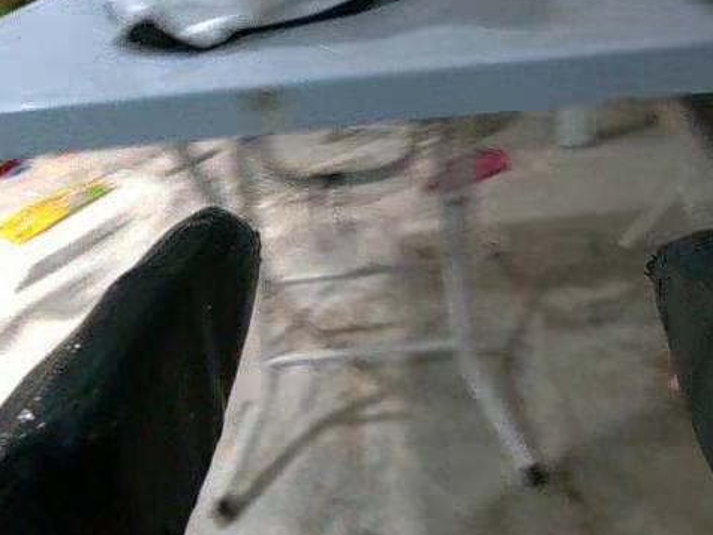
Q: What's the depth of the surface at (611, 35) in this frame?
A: ~47.3 cm.
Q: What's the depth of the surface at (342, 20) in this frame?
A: ~58.7 cm.
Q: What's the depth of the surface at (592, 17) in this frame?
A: ~51.4 cm.
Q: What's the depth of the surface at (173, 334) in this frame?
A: ~7.2 cm.
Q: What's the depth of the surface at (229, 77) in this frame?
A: ~50.4 cm.
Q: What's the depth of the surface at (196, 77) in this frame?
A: ~51.6 cm.
